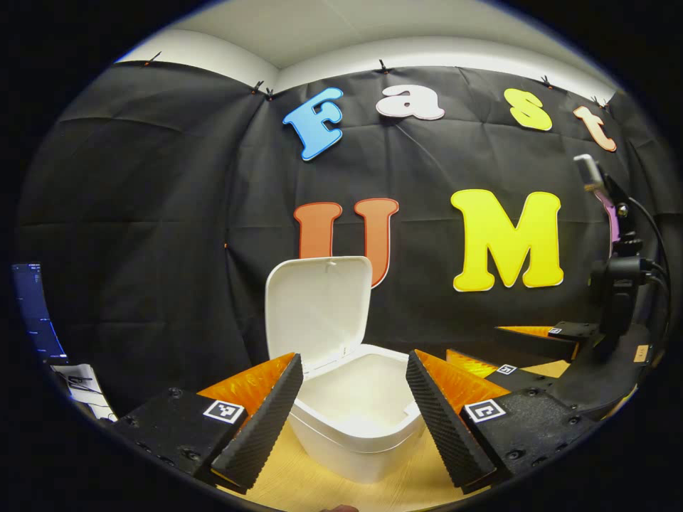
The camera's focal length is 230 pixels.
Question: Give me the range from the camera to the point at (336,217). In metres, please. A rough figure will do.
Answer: 0.64

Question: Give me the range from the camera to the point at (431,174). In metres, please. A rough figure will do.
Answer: 0.57

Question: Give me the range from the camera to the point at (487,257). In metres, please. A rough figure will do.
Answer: 0.51

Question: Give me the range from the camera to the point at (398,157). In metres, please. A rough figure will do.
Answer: 0.61

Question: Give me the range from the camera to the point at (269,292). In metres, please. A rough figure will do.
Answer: 0.23

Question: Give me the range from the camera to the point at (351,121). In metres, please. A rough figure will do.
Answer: 0.66

